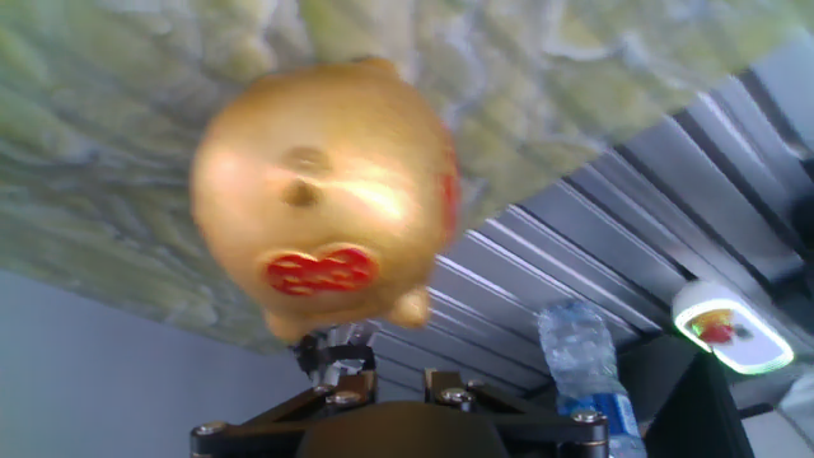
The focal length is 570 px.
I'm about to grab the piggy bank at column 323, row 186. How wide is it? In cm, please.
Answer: My estimate is 13.1 centimeters.
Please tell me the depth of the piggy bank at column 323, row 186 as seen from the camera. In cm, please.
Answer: About 24.0 centimeters.
